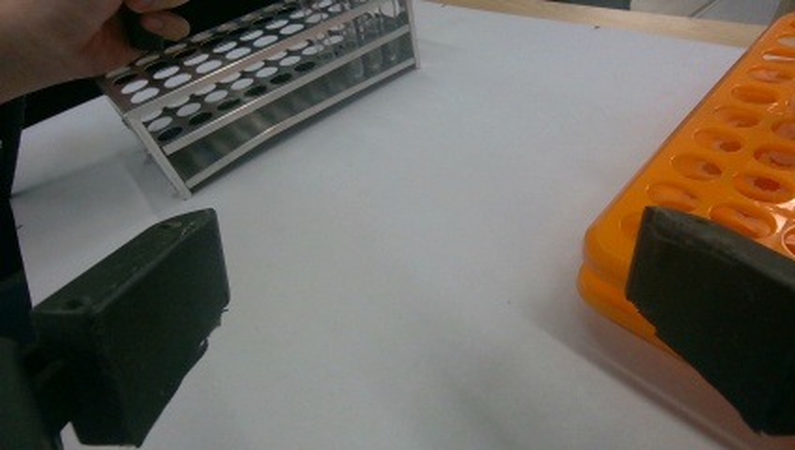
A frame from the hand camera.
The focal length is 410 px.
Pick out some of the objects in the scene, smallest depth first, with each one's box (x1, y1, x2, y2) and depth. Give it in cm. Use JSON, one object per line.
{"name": "metal test tube rack", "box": [99, 0, 418, 199], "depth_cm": 30.3}
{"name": "glass test tube", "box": [358, 11, 382, 71], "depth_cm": 35.2}

